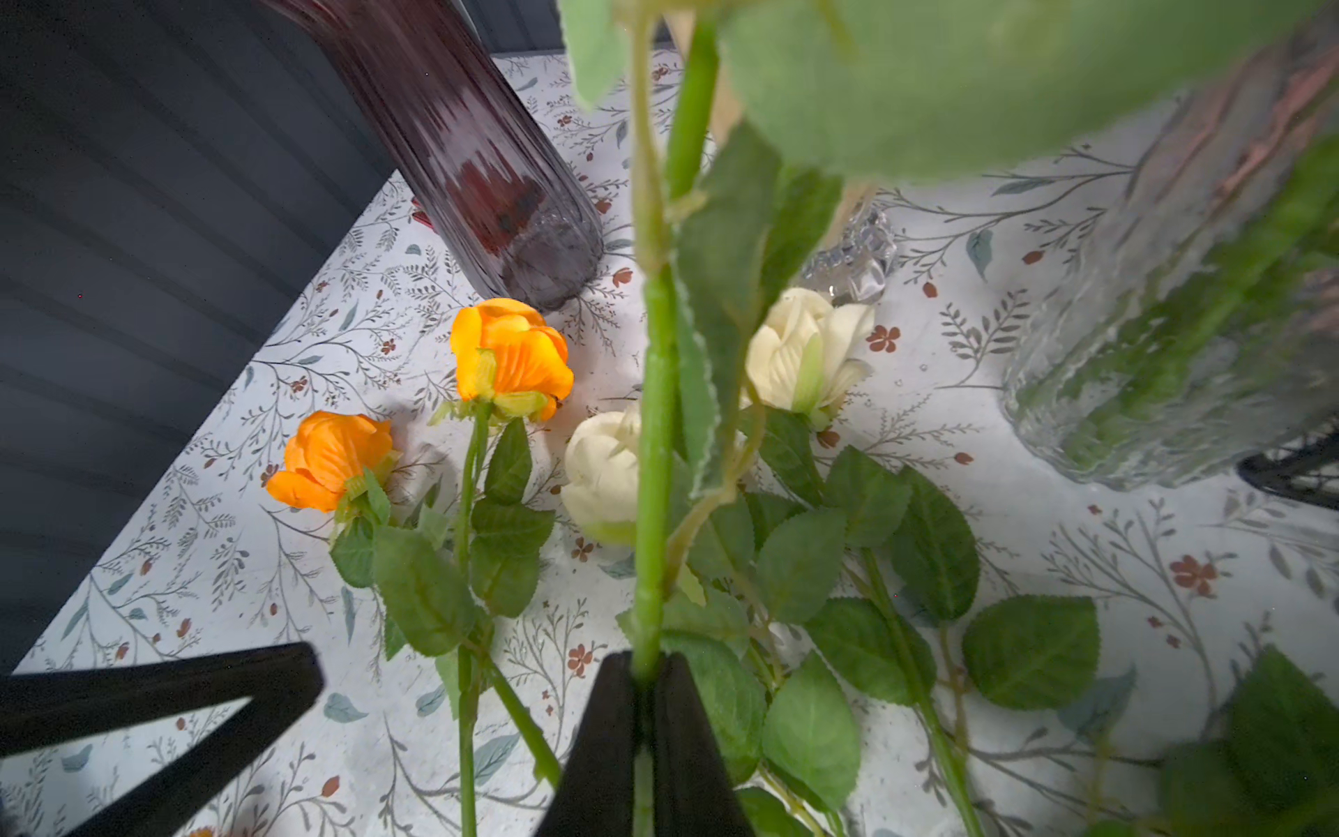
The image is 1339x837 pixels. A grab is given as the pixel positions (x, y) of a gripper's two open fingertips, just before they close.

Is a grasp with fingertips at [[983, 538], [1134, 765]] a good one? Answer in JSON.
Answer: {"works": true}

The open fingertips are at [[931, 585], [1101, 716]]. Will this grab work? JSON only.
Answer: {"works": false, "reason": "blocked"}

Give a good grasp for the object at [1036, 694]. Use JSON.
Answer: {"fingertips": [[999, 569], [1064, 744]]}

